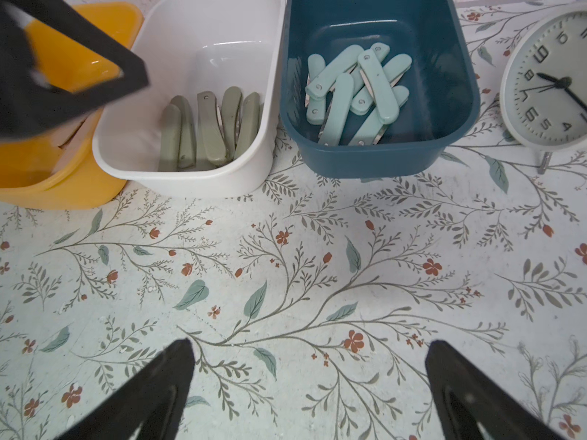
Q1. Find the real distance, not the image one, between the spot at pixel (194, 336) and the spot at pixel (474, 116). Answer in centimeters.
A1. It comes to 29.0 cm.

Q2. Which of the two, the spot at pixel (442, 330) or the spot at pixel (485, 181), is further from the camera?
A2. The more distant is the spot at pixel (485, 181).

Q3. depth from camera for the spot at pixel (301, 381)
Answer in centimeters.
A3. Roughly 20.2 cm.

Q4. what is distance of the spot at pixel (115, 140) to the camera
Answer in centimeters.
A4. 25.0 cm from the camera.

Q5. hey which is further back, the spot at pixel (194, 336) or the spot at pixel (474, 116)
A5. I'd go with the spot at pixel (194, 336).

Q6. depth from camera for the spot at pixel (251, 85)
Answer in centimeters.
A6. It's roughly 31.9 cm from the lens.

